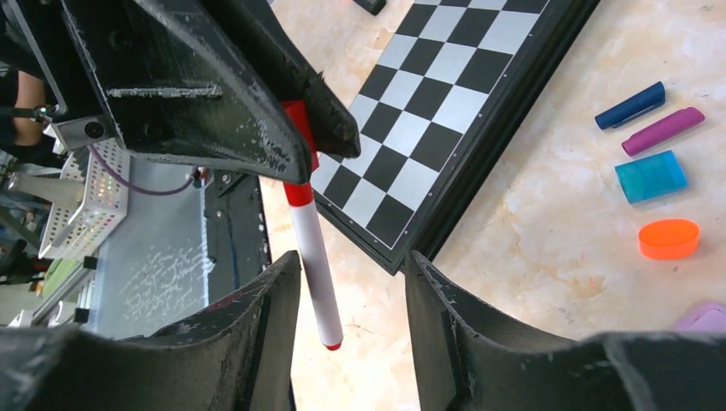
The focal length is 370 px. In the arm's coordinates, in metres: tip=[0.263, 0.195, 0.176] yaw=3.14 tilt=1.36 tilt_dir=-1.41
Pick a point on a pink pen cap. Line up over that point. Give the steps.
Pink pen cap: at (687, 117)
Where the gripper would land: (353, 259)
Gap right in the picture ~ 0.144 m
Gap up in the picture ~ 0.100 m
Picture right, in the arm's axes = (cos(yaw), sin(yaw)) = (cos(3.14), sin(3.14)) = (-1.000, 0.002)
Picture up, in the arm's axes = (-sin(yaw), cos(yaw)) = (-0.002, -1.000)
Move = gap right * picture right + gap up * picture up = 0.144 * (-1.000, 0.002) + 0.100 * (-0.002, -1.000) = (-0.144, -0.100) m
Goal = tip + move = (0.263, 0.195) + (-0.144, -0.100) = (0.119, 0.095) m
Length of the move = sqrt((-0.144)**2 + (-0.100)**2) = 0.175 m
Lined up before the move (within 0.02 m)? 0.175 >= 0.02, so no
